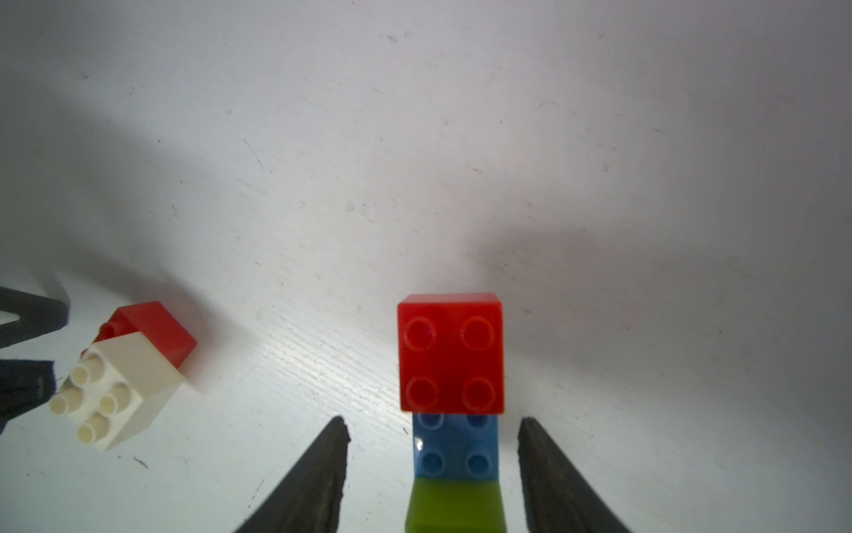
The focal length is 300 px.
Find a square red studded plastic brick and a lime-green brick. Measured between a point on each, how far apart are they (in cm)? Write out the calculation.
Square red studded plastic brick: at (451, 326), depth ≈ 8.6 cm
Lime-green brick: at (451, 506), depth ≈ 9.7 cm
Offset in the image plane ≈ 5.7 cm
Depth offset = 9.7 - 8.6 = 1.1 cm
Distance = √(offset in the image plane² + depth offset²) = √(5.7² + 1.1²) = 5.8 cm
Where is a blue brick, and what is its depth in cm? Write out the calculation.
Location: (454, 439)
Edge pixels: (413, 447), (498, 447)
Apparent size = 498 - 413 = 85 px
True size ≈ 3.0 cm
Depth = focal length · true size / apparent size = 300 · 3.0 / 85 = 10.6 cm
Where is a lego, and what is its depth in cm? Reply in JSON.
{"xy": [122, 382], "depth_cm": 12.5}
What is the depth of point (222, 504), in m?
0.162
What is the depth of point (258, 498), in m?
0.160
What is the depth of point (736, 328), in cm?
13.5
